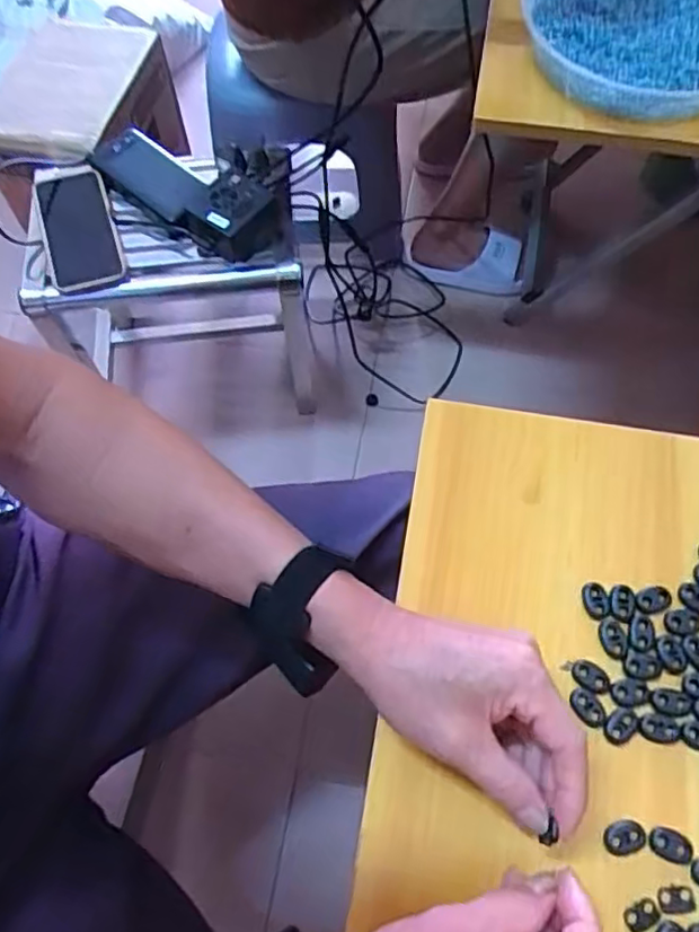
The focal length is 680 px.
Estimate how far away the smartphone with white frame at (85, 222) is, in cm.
73.4
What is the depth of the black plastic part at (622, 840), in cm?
36.8
